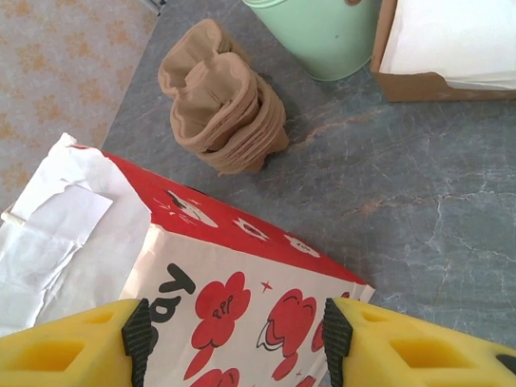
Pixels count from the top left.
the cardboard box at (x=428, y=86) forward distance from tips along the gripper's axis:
26.4 centimetres
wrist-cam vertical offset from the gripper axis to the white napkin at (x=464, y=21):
up: 5.3 centimetres
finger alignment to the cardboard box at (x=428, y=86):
right: 17.3 centimetres / up: 0.0 centimetres
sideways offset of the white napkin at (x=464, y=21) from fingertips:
right: 20.0 centimetres
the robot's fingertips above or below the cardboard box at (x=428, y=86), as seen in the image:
below
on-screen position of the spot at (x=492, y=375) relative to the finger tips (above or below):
below
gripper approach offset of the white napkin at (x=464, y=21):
28.0 centimetres
